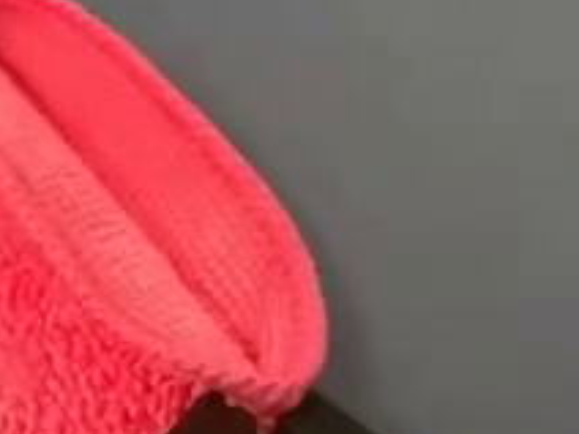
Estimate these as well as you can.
**the towel at [236, 364] further than 50 mm from cam
Write 1 for yes and 0 for no.**
1

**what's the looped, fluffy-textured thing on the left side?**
it looks like a pinkish-red terry cloth towel.

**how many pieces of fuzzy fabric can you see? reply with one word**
one

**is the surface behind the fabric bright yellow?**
no, it's gray

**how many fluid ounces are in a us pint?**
there are 16 fluid ounces in a us pint.

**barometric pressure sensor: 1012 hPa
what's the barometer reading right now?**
the barometer is reading 1012 hPa.

**Where along the depth axis is the spot at pixel [471, 206], counting from the camera?**
126 mm

**is the camera less than 260 mm away from the spot at pixel [293, 214]
Write 1 for yes and 0 for no.**
1

